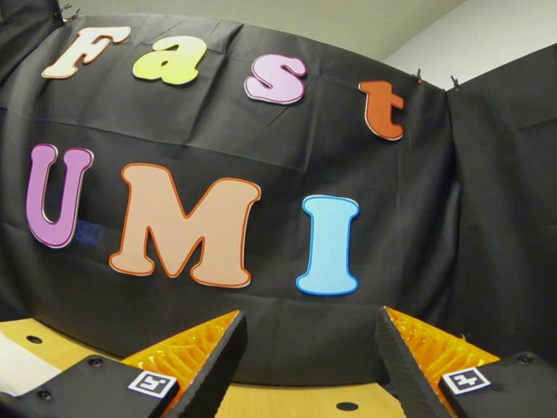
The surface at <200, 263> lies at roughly 64.9 centimetres from the camera.
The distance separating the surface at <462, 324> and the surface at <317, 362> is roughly 54.4 centimetres.
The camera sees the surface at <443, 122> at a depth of 98.4 centimetres.
